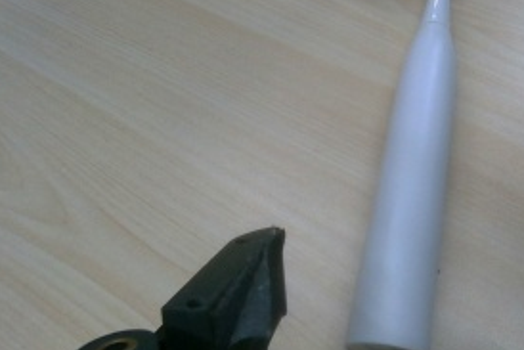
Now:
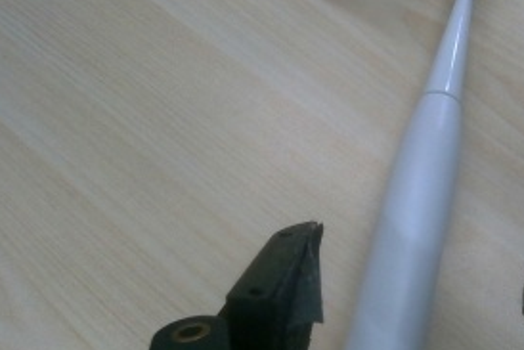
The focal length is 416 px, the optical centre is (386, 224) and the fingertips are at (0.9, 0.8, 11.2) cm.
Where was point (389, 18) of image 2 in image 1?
out of view
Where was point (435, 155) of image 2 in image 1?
[437, 69]
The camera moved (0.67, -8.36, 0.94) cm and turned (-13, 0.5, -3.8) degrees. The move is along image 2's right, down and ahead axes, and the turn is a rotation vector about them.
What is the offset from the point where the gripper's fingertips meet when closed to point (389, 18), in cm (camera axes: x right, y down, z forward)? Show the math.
Match in image 1: out of view, so can't triangulate
Depth by eye ≈ 19.1 cm
Right of the camera = (x - centre x) · depth / focal length = (389 - 386) · 19.1 / 416 = 0.1 cm
Down from the camera = (y - centre y) · depth / focal length = (18 - 224) · 19.1 / 416 = -9.5 cm
Offset = (right, down, depth) - fingertips = (0.1, -9.5, 19.1) - (0.9, 0.8, 11.2) = (-0.8, -10.3, 7.9) cm
Would the fingertips close on that exact spot? no
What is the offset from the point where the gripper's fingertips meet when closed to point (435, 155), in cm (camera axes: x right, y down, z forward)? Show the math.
Match in image 1: (437, 69)
Lens distortion: small
Corrected for the turn = (437, 69) rotated by (13, -0.5, 3.8) degrees = (454, -46)
Disparity in y = -46 - 155 = -201 px
Pixels from centre = -46 - 224 = -270 px
Depth = (focal length · move down - pixels from centre · move ahead) / disparity = (416 · (-8.36) - (-270) · 0.94) / (-201) = (-3477.76 - (-253.8)) / (-201) = -3223.96 / (-201) = 16.0 cm
Right of the camera = (x - centre x) · depth / focal length = (435 - 386) · 16.0 / 416 = 1.9 cm
Down from the camera = (y - centre y) · depth / focal length = (155 - 224) · 16.0 / 416 = -2.7 cm
Offset = (right, down, depth) - fingertips = (1.9, -2.7, 16.0) - (0.9, 0.8, 11.2) = (1.0, -3.5, 4.8) cm
Would the fingertips close on that exact spot? no
